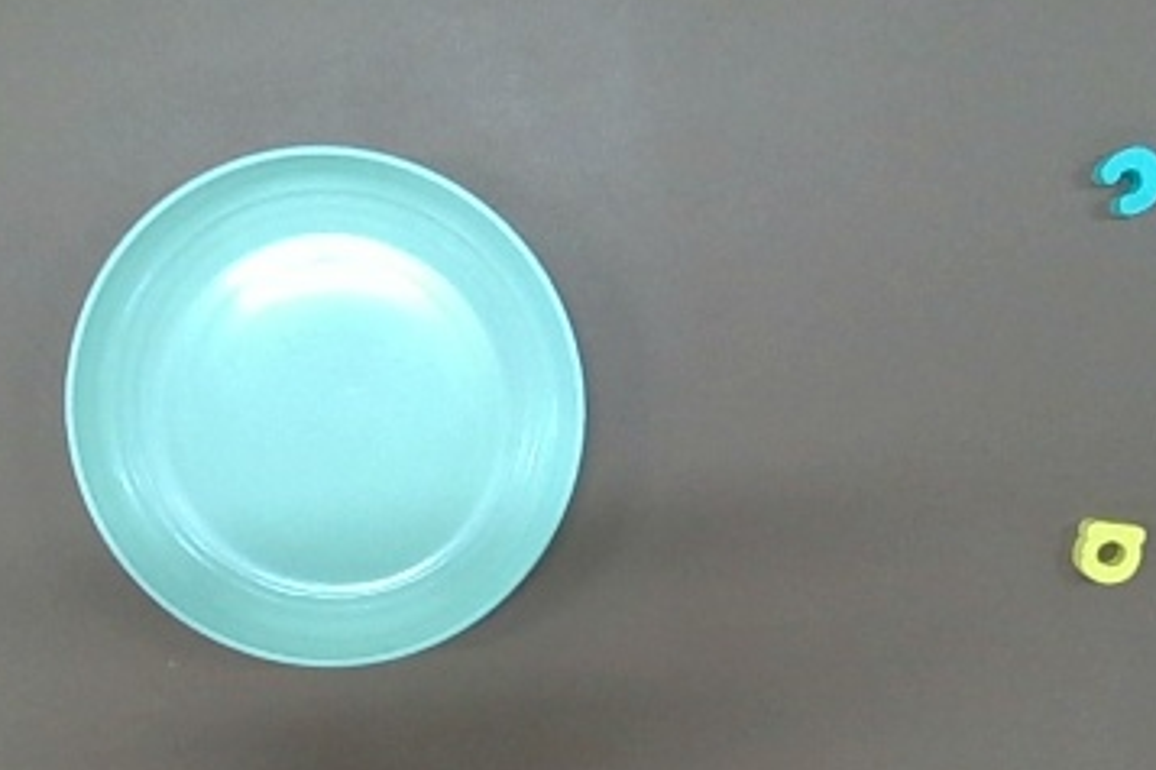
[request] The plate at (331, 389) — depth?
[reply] 49.5 centimetres
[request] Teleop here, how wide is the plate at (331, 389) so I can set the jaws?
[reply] 19.6 centimetres
